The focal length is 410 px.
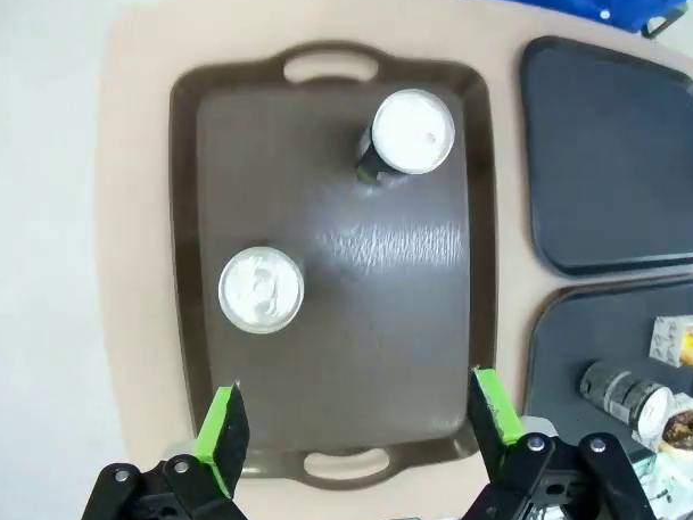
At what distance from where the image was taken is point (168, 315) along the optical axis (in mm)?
363

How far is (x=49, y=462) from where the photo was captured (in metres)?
0.369

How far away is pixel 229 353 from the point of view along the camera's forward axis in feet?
1.210

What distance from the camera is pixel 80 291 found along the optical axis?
1.157 ft

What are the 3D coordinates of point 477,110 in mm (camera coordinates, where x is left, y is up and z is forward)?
(-125, 142, 362)

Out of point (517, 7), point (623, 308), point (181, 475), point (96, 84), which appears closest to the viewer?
point (181, 475)

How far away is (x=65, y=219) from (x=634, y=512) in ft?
1.492

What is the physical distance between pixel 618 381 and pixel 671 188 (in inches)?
10.15

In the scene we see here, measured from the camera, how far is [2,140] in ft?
1.077

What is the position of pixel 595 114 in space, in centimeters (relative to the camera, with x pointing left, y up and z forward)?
(-27.8, 16.2, 38.1)

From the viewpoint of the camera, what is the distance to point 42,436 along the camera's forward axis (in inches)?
14.36

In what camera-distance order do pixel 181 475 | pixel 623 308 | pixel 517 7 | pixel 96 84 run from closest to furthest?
pixel 181 475 < pixel 96 84 < pixel 517 7 < pixel 623 308

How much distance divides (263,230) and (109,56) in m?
0.245

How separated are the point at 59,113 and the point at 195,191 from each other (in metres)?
0.183

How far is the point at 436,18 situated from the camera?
0.360 metres

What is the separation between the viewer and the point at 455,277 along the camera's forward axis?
1.250 feet

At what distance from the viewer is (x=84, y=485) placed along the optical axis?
0.376 m

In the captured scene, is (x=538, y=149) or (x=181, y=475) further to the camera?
(x=538, y=149)

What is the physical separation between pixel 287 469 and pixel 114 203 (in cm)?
31.0

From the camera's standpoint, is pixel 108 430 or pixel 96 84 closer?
pixel 96 84

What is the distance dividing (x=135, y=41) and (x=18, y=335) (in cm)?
34.0

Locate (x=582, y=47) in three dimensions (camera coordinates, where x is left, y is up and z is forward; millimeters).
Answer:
(-269, 242, 372)
